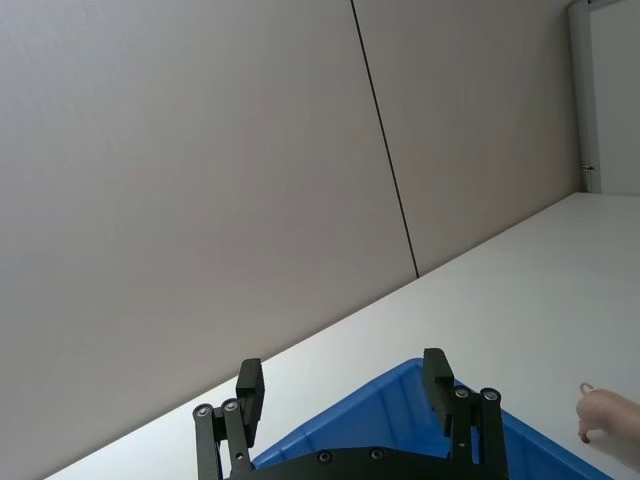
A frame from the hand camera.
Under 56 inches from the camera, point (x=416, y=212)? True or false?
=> True
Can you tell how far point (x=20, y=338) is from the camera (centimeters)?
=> ~40.9 centimeters
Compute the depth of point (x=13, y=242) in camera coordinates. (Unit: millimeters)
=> ~399 millimeters
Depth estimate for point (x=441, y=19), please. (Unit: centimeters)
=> ~59.4 centimeters
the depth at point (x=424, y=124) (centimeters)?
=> ~61.3 centimeters
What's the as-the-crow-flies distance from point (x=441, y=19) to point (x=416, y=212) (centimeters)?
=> ~29.6 centimeters
